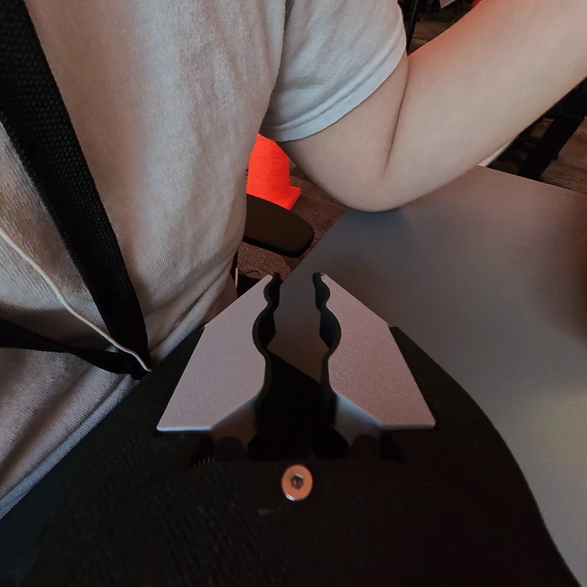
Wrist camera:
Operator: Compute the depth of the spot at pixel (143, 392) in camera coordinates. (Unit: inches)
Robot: 2.9
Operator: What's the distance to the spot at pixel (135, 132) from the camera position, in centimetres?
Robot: 11.8
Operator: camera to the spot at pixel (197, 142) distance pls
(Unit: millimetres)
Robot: 136
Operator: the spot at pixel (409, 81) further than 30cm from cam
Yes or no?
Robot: no
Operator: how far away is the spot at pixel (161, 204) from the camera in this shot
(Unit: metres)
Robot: 0.135
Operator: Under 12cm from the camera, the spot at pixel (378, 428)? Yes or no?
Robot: yes
